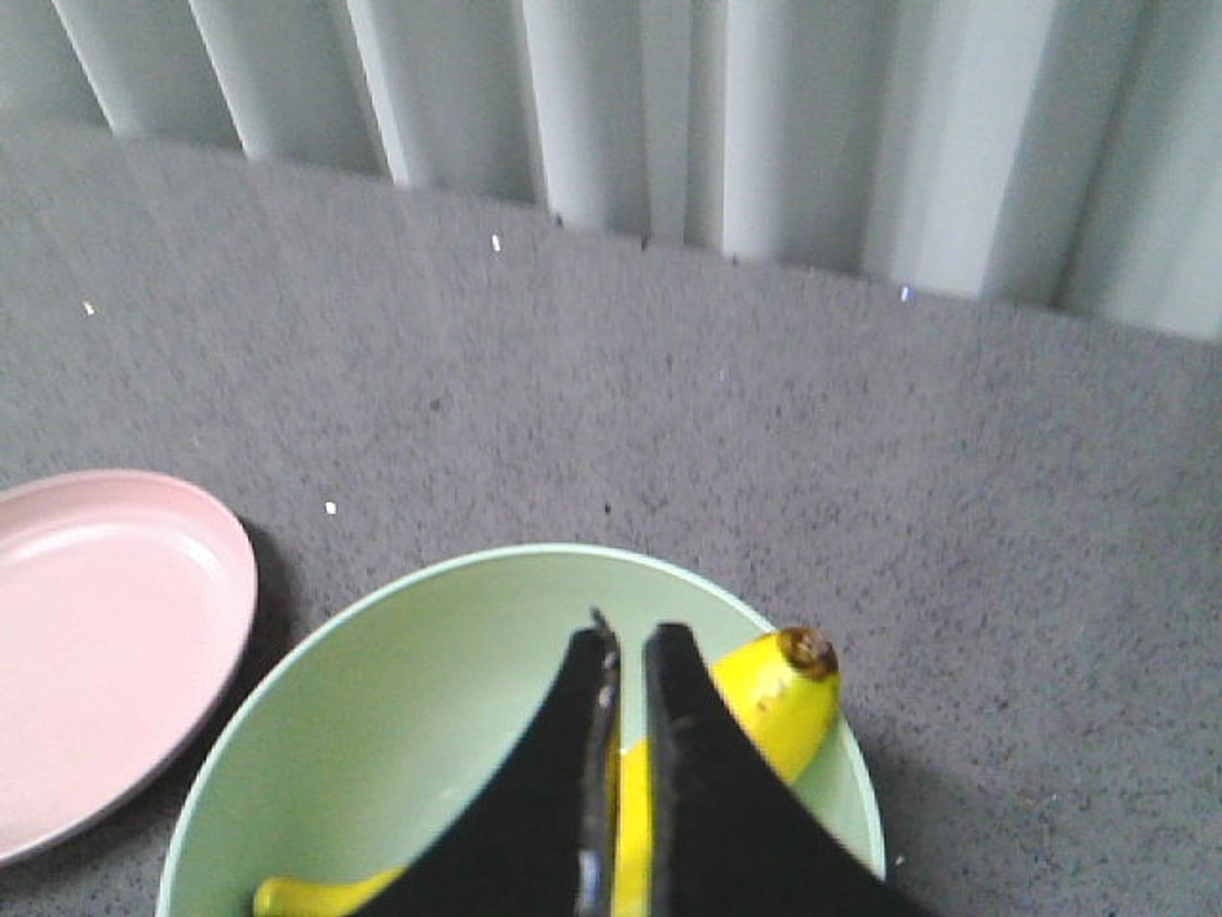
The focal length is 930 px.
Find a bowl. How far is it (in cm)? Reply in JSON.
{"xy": [375, 730], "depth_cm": 33.4}
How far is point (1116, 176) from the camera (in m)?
0.525
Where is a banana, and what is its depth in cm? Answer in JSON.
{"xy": [778, 682], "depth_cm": 26.9}
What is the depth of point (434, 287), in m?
0.626
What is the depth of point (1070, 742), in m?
0.367
